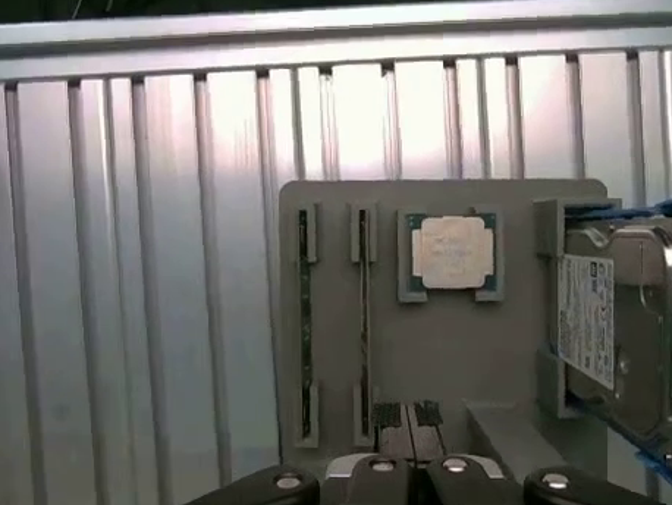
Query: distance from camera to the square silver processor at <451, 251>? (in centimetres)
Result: ~34.3 cm
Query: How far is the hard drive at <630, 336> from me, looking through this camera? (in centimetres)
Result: ~24.5 cm
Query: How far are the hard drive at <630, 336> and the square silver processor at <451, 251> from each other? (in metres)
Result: ~0.121 m
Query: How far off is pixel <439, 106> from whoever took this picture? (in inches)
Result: ~14.3 in
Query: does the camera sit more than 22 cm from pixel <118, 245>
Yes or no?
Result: yes
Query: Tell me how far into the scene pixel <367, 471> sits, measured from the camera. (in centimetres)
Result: ~10.6 cm
